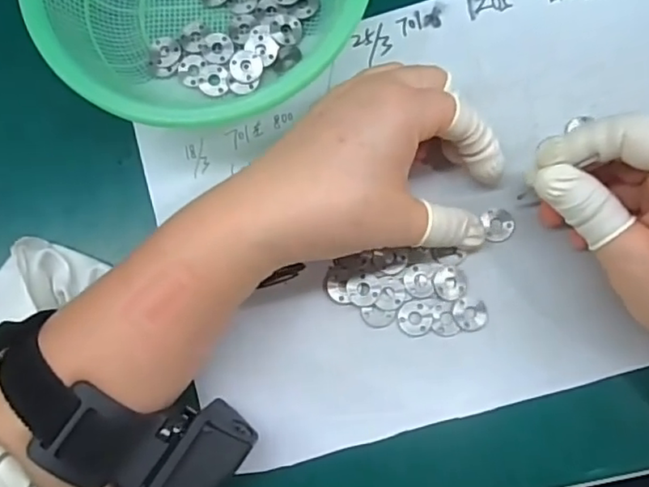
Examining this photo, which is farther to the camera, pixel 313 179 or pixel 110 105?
pixel 110 105

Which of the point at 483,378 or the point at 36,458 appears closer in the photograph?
the point at 36,458

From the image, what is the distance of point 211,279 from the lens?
0.23 m

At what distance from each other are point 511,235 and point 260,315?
0.13m

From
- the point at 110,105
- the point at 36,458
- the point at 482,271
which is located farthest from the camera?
the point at 482,271

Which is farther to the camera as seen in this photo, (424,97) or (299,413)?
(299,413)

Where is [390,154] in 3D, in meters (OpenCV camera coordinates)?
(0.027, -0.036, 0.239)

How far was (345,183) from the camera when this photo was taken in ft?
0.76

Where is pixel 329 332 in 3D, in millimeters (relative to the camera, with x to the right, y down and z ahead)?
(3, 44, 294)

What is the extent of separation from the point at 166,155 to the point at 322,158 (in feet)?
0.38

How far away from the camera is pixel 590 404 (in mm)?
289

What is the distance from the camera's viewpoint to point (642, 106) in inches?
11.78

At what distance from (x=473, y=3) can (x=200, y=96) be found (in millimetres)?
152

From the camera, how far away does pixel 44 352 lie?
0.23 metres

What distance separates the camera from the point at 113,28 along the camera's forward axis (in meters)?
0.31

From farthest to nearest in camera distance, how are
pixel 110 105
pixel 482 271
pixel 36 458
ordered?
pixel 482 271, pixel 110 105, pixel 36 458

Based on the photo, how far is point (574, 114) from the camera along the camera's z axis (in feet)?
0.99

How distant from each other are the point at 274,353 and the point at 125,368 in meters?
0.08

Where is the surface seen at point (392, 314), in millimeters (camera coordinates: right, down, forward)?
(34, 35, 292)

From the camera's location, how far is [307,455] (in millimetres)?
285

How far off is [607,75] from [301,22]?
16.0 centimetres

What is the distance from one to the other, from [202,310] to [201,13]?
0.559 feet

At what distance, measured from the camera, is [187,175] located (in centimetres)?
31.0
